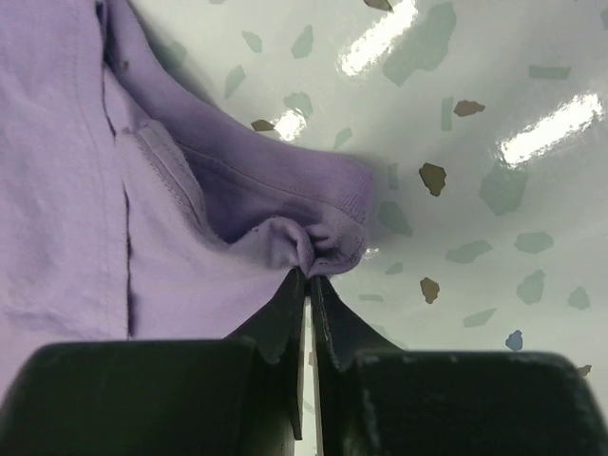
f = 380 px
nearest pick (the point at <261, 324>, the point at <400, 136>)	the point at <261, 324>
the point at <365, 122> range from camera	13.1 centimeters
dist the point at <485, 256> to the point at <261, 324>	9.3 centimeters
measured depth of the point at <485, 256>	14.0 centimeters
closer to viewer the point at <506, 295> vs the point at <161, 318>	the point at <506, 295>
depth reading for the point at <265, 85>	13.6 centimeters
